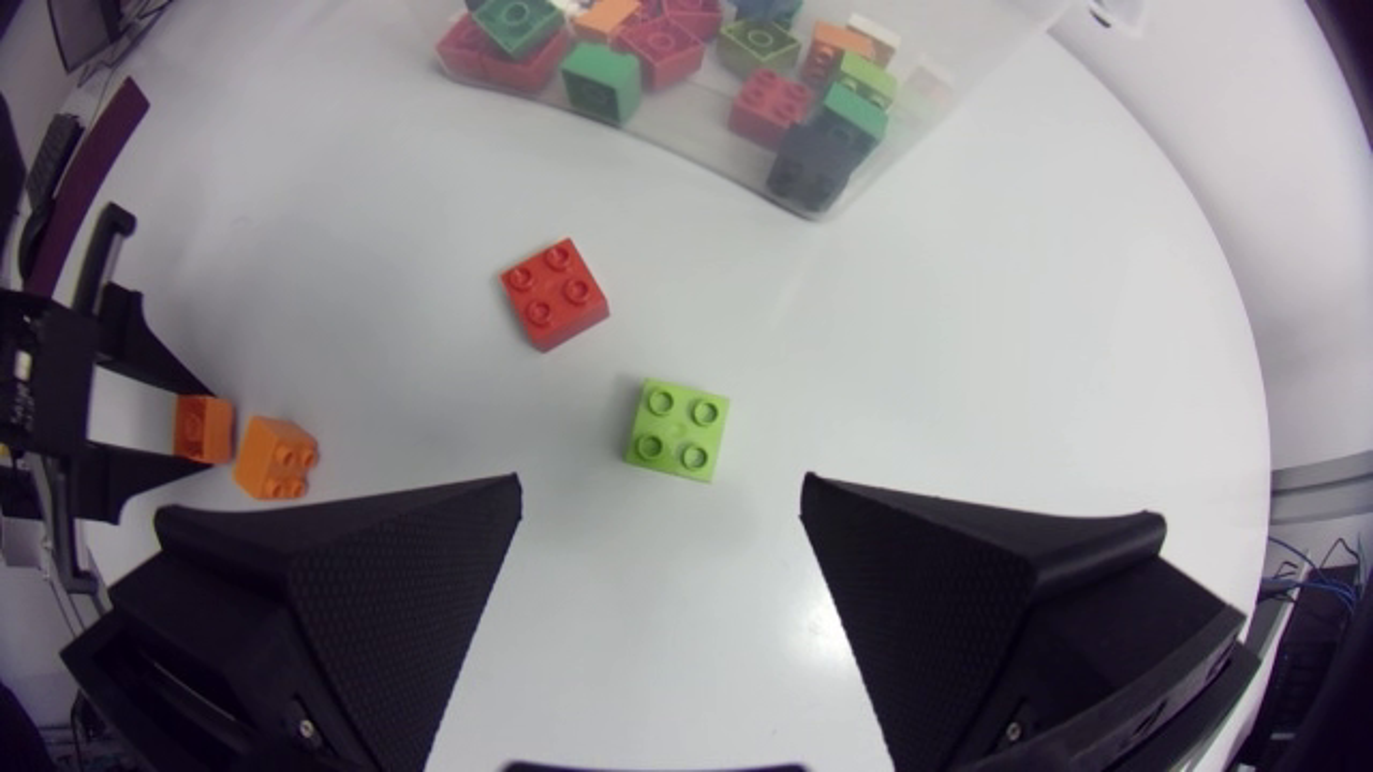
For a two-finger grasp, how wide is the green brick near <681, 429>? Answer in a sentence.
The green brick near <681, 429> is approximately 0.03 meters in width.
Tell me how far it is between the red brick near <556, 290> and the green brick near <681, 429>. Answer in a sentence.
distance from the red brick near <556, 290> to the green brick near <681, 429> is roughly 0.07 meters
